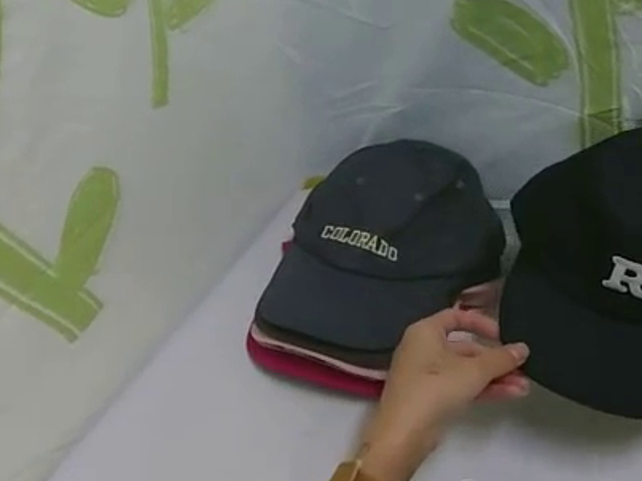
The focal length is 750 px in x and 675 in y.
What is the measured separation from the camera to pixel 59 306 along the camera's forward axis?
1.927ft

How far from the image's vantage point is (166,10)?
56.2 centimetres

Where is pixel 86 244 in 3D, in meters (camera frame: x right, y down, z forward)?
(-0.169, 0.002, 0.587)

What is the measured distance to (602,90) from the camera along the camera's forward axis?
60.9 centimetres

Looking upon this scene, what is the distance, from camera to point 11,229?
0.51 m

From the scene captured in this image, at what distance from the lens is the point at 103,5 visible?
512 millimetres

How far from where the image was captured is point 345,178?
70.1 centimetres

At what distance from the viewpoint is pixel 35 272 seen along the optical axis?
21.68 inches

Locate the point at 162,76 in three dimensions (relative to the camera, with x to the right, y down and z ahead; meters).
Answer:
(-0.119, -0.140, 0.588)

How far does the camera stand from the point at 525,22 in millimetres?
595

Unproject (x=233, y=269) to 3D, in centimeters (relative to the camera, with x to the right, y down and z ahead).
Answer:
(-8.4, 3.0, 77.0)

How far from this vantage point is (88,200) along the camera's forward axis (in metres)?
0.57
